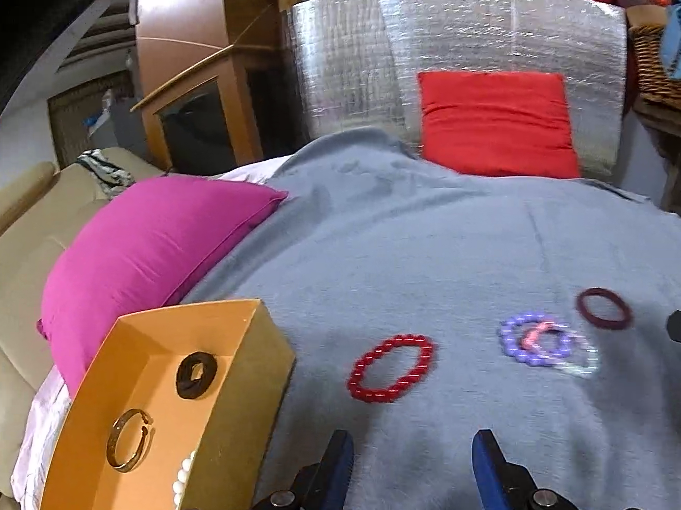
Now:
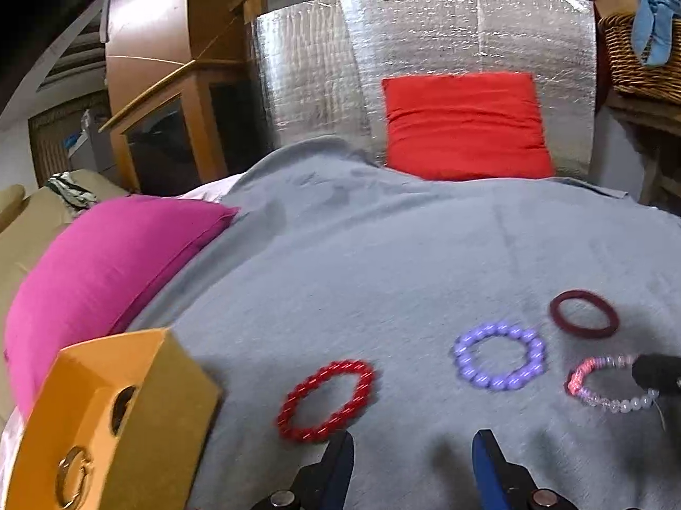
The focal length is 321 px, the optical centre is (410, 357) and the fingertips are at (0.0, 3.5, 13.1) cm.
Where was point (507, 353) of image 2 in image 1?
[543, 336]
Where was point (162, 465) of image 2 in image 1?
[251, 417]
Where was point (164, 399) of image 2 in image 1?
[255, 358]
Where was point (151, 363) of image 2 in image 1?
[247, 326]
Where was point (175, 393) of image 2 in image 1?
[263, 354]
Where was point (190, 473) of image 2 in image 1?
[269, 428]
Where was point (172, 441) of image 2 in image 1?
[259, 396]
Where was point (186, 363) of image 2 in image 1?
[273, 329]
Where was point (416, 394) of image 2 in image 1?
[467, 366]
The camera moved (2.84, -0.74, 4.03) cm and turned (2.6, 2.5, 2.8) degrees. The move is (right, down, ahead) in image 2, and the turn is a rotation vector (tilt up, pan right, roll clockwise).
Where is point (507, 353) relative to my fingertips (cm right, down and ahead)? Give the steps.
Match in image 1: (543, 336)
Lens distortion: too large to triangulate
Estimated depth ≈ 19.7 cm
Right of the camera ≈ 6.1 cm
Down from the camera ≈ -0.2 cm
From the fingertips = (right, down, depth) - fingertips = (6.1, -0.2, 19.7) - (0.0, 3.5, 13.1) = (6.1, -3.7, 6.6) cm
Between the fingers? no
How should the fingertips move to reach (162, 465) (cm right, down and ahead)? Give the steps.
Match in image 1: (251, 417)
Lens distortion: too large to triangulate
Estimated depth ≈ 12.5 cm
Right of the camera ≈ -13.1 cm
Down from the camera ≈ 5.7 cm
From the fingertips = (right, down, depth) - fingertips = (-13.1, 5.7, 12.5) - (0.0, 3.5, 13.1) = (-13.1, 2.2, -0.6) cm
Between the fingers? no
